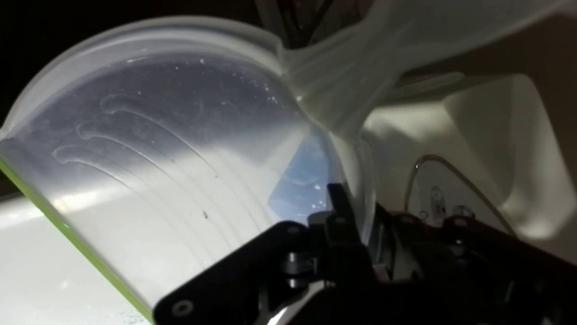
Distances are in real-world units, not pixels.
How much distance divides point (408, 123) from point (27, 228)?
1.158 feet

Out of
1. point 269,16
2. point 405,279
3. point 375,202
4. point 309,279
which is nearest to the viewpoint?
point 405,279

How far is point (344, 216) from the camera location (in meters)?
0.130

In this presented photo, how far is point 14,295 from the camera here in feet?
0.993

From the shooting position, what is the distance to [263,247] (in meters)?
0.109

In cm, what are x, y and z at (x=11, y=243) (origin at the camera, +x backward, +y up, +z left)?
(-29.4, -7.1, 24.2)

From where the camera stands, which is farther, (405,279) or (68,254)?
(68,254)

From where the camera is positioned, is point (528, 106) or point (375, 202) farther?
point (528, 106)

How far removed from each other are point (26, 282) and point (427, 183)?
380mm

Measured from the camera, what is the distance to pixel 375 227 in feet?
0.440

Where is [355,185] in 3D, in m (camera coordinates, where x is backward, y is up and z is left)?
(-0.164, -0.011, -0.033)

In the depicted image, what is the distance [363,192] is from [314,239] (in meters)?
0.045

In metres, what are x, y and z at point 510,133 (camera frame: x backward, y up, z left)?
(-0.310, 0.027, -0.206)

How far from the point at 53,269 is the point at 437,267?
0.342 m

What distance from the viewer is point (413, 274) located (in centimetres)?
9.6

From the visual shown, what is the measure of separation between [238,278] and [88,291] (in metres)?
0.301

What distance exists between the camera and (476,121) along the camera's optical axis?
0.986ft

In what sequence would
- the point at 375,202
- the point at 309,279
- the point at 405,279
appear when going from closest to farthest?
the point at 405,279, the point at 309,279, the point at 375,202

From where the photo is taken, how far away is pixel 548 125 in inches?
12.43

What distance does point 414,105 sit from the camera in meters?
0.305

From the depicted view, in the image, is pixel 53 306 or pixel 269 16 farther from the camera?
pixel 269 16

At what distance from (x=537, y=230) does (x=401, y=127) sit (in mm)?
159

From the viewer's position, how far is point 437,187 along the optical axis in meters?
0.315
